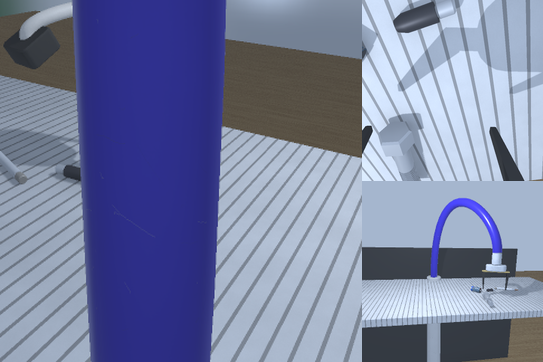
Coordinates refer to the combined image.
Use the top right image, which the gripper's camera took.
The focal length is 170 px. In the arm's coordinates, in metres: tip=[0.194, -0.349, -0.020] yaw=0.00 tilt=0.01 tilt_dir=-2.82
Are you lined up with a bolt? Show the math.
Bolt: pixel (398, 145)
Where the gripper would land: (433, 102)
Gap right in the picture ≈ -0.033 m
Gap up in the picture ≈ -0.029 m
Picture right, in the arm's axes = (cos(yaw), sin(yaw)) = (cos(0.00), sin(0.00)) = (1.000, 0.000)
Picture up, in the arm's axes = (-sin(yaw), cos(yaw)) = (0.000, 1.000)
Move = gap right × picture right + gap up × picture up = -0.033 × (1.000, 0.000) + (-0.029) × (0.000, 1.000) = (-0.033, -0.029) m
Goal = tip + move = (0.194, -0.349) + (-0.033, -0.029) = (0.161, -0.378) m
Length of the move = √((-0.033)² + (-0.029)²) = 0.044 m
Lined up (within 0.02 m)? 0.044 ≥ 0.02, so no
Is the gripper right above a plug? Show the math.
Plug: pixel (424, 16)
Where the gripper would land: (433, 102)
Gap right in the picture ≈ -0.004 m
Gap up in the picture ≈ 0.085 m
Picture right, in the arm's axes = (cos(yaw), sin(yaw)) = (cos(0.00), sin(0.00)) = (1.000, 0.000)
Picture up, in the arm's axes = (-sin(yaw), cos(yaw)) = (0.000, 1.000)
Move = gap right × picture right + gap up × picture up = -0.004 × (1.000, 0.000) + 0.085 × (0.000, 1.000) = (-0.004, 0.085) m
Goal = tip + move = (0.194, -0.349) + (-0.004, 0.085) = (0.190, -0.264) m
Length of the move = √((-0.004)² + 0.085²) = 0.085 m
Lined up (within 0.02 m)? 0.085 ≥ 0.02, so no
